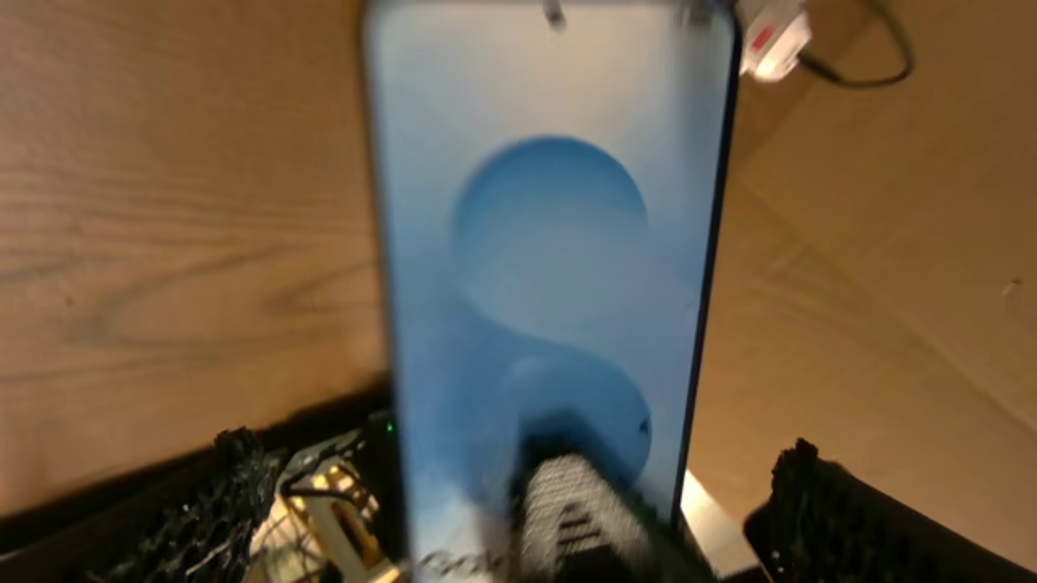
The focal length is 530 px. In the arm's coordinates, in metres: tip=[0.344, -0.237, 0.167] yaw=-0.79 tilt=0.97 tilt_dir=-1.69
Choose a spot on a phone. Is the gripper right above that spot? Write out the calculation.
Phone: at (553, 104)
Going straight down, the gripper lands at: (390, 327)
Gap right in the image ≈ 0.048 m
Gap up in the image ≈ 0.026 m
Image right, in the arm's axes = (cos(yaw), sin(yaw)) = (cos(-0.79), sin(-0.79)) = (0.704, -0.710)
Image up, in the arm's axes = (-sin(yaw), cos(yaw)) = (0.710, 0.704)
Move = gap right × image right + gap up × image up = 0.048 × (0.704, -0.710) + 0.026 × (0.710, 0.704) = (0.052, -0.016) m
New position = tip + move = (0.344, -0.237) + (0.052, -0.016) = (0.396, -0.253) m
Length of the move = √(0.052² + (-0.016)²) = 0.054 m
Lined up (within 0.02 m)? 0.054 ≥ 0.02, so no
